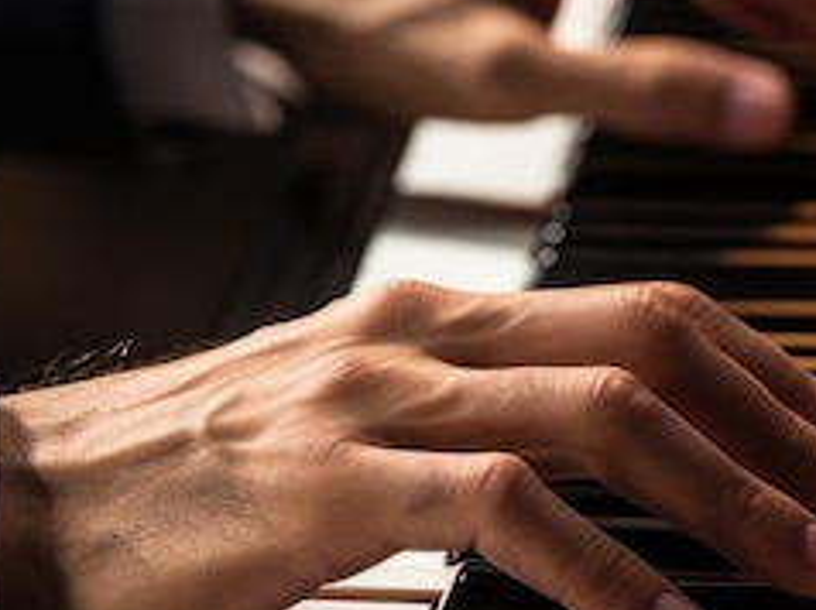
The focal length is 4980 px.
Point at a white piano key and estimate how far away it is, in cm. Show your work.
Position in the image: (492, 162)
Opposite edges: (399, 166), (574, 159)
Apparent span = sqrt((574 - 399)^2 + (166 - 159)^2) = 175 px
Physical span ≈ 4.4 cm
Depth = focal length * physical span / apparent span = 4980 * 4.4 / 175 = 125.2 cm
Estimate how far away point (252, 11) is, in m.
1.37
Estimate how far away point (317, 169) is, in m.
1.28
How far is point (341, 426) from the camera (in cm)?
96.0
